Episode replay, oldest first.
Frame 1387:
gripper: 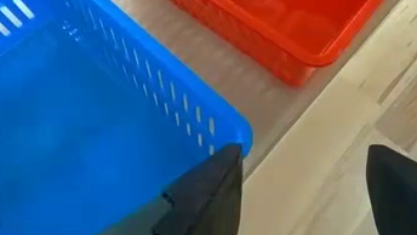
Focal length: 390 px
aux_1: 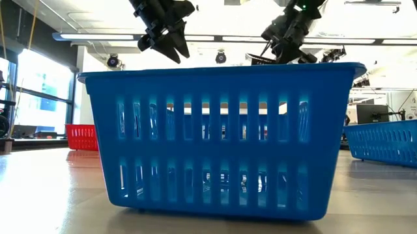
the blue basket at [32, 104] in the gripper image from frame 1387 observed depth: 20.7 centimetres
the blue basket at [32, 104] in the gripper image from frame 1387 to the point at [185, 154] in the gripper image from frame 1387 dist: 8.0 centimetres
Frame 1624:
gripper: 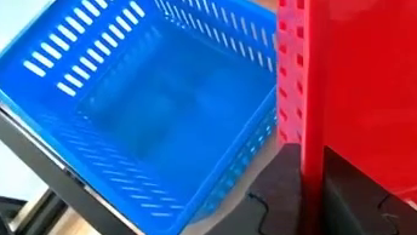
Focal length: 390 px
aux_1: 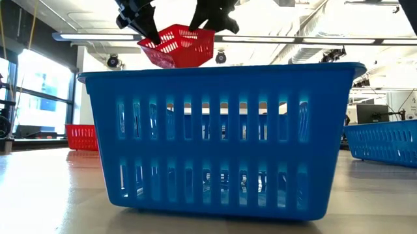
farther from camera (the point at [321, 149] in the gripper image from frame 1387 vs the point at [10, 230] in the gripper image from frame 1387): The point at [321, 149] in the gripper image from frame 1387
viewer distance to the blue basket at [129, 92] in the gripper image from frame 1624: 27.0 centimetres
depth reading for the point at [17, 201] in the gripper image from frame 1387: 19.1 centimetres
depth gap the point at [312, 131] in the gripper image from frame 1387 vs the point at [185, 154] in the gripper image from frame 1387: 14.8 centimetres
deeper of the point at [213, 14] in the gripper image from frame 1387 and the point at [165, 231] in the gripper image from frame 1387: The point at [213, 14] in the gripper image from frame 1387
